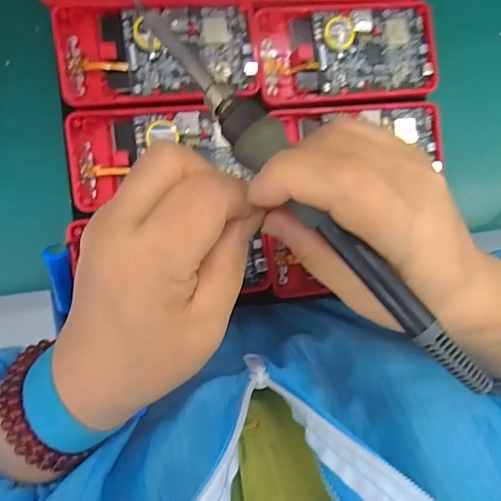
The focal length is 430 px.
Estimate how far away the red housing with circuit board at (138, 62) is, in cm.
27.9
